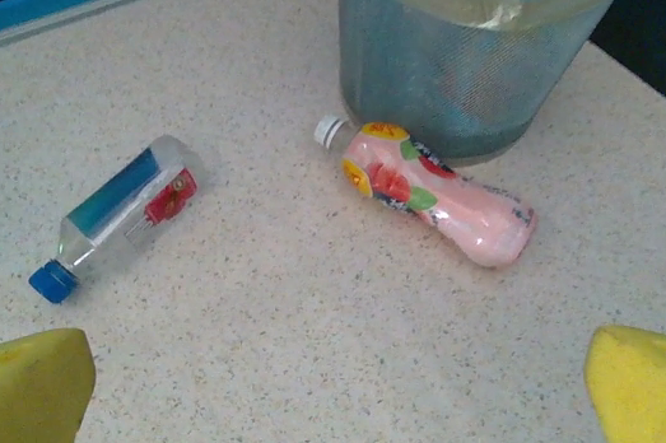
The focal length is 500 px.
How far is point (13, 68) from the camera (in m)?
0.556
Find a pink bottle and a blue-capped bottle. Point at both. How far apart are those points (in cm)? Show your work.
Pink bottle: pixel (437, 194), depth ≈ 41.5 cm
Blue-capped bottle: pixel (119, 215), depth ≈ 39.8 cm
Difference in the image plane ≈ 25.9 cm
Depth difference = 41.5 - 39.8 = 1.7 cm
Total distance = √(difference in the image plane² + depth difference²) = √(25.9² + 1.7²) = 26.0 cm
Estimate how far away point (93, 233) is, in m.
0.390
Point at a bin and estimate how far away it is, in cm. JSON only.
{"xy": [481, 24], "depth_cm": 32.9}
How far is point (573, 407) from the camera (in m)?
0.374
